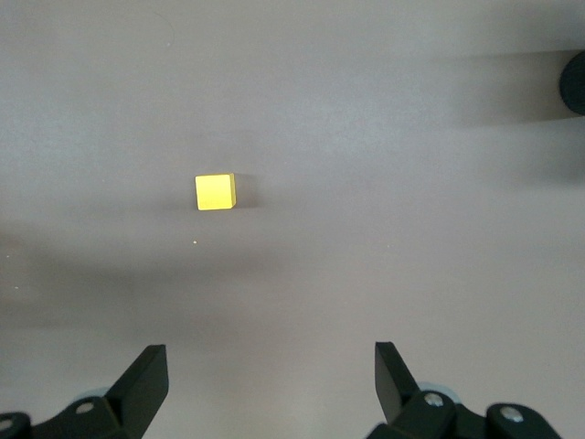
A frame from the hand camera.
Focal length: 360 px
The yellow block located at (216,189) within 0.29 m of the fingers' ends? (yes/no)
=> no
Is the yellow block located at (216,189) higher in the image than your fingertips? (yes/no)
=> yes
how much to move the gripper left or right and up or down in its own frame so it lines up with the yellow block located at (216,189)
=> 0.097 m to the left, then 0.064 m up
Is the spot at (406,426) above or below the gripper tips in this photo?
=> below
